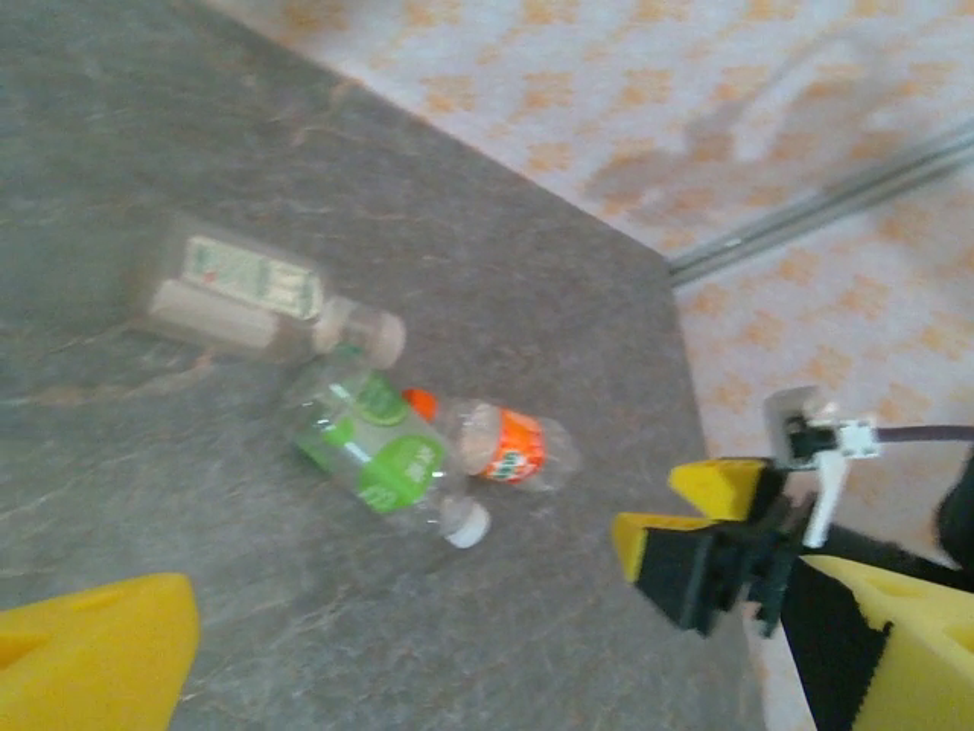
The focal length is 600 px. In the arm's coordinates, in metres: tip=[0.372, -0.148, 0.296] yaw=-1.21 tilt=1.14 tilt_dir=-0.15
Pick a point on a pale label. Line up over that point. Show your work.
Pale label: pixel (244, 290)
Going straight down, the gripper lands at: (49, 638)
Gap right in the picture ≈ 0.031 m
Gap up in the picture ≈ 0.172 m
Picture right, in the arm's axes = (cos(yaw), sin(yaw)) = (cos(-1.21), sin(-1.21)) = (0.353, -0.936)
Picture up, in the arm's axes = (-sin(yaw), cos(yaw)) = (0.936, 0.353)
Move = gap right × picture right + gap up × picture up = 0.031 × (0.353, -0.936) + 0.172 × (0.936, 0.353) = (0.172, 0.032) m
Goal = tip + move = (0.372, -0.148) + (0.172, 0.032) = (0.544, -0.116) m
Length of the move = √(0.172² + 0.032²) = 0.175 m
Already lined up (within 0.02 m)? 0.175 ≥ 0.02, so no
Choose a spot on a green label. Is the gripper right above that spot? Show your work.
Green label: pixel (370, 450)
Going straight down, the gripper lands at: (49, 638)
Gap right in the picture ≈ 0.123 m
Gap up in the picture ≈ 0.104 m
Picture right, in the arm's axes = (cos(yaw), sin(yaw)) = (cos(-1.21), sin(-1.21)) = (0.353, -0.936)
Picture up, in the arm's axes = (-sin(yaw), cos(yaw)) = (0.936, 0.353)
Move = gap right × picture right + gap up × picture up = 0.123 × (0.353, -0.936) + 0.104 × (0.936, 0.353) = (0.141, -0.078) m
Goal = tip + move = (0.372, -0.148) + (0.141, -0.078) = (0.513, -0.226) m
Length of the move = √(0.141² + (-0.078)²) = 0.161 m
Lined up (within 0.02 m)? 0.161 ≥ 0.02, so no
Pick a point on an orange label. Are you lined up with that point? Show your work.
Orange label: pixel (512, 445)
Going straight down, the gripper lands at: (49, 638)
Gap right in the picture ≈ 0.246 m
Gap up in the picture ≈ 0.137 m
Picture right, in the arm's axes = (cos(yaw), sin(yaw)) = (cos(-1.21), sin(-1.21)) = (0.353, -0.936)
Picture up, in the arm's axes = (-sin(yaw), cos(yaw)) = (0.936, 0.353)
Move = gap right × picture right + gap up × picture up = 0.246 × (0.353, -0.936) + 0.137 × (0.936, 0.353) = (0.215, -0.182) m
Goal = tip + move = (0.372, -0.148) + (0.215, -0.182) = (0.587, -0.330) m
Length of the move = √(0.215² + (-0.182)²) = 0.282 m
Lined up (within 0.02 m)? 0.282 ≥ 0.02, so no
